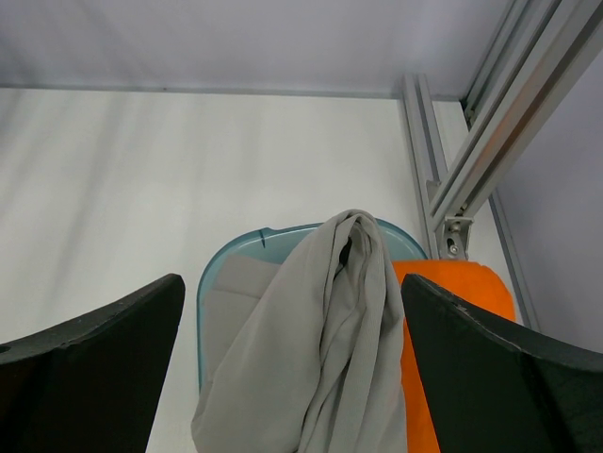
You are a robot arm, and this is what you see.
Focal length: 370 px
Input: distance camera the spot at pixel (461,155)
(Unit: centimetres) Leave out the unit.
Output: 39.4
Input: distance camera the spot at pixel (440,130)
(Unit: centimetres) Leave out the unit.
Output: 62.6
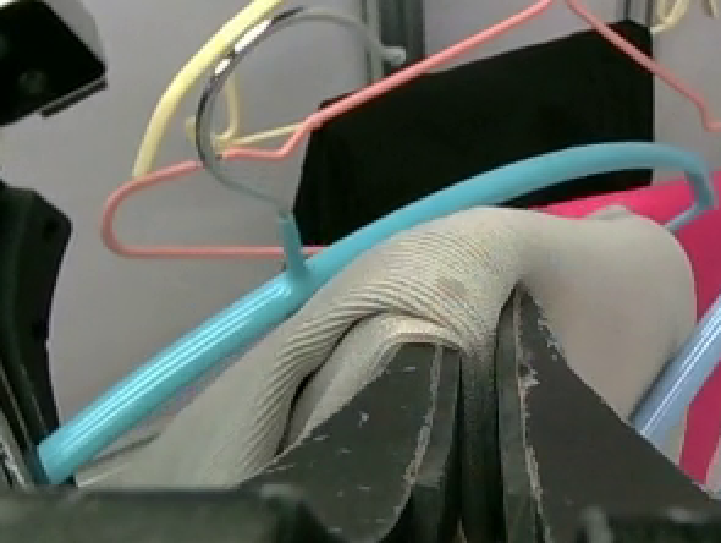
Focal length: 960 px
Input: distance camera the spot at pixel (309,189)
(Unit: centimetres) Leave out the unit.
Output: 56.7
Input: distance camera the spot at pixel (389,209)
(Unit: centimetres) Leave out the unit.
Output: 55.8
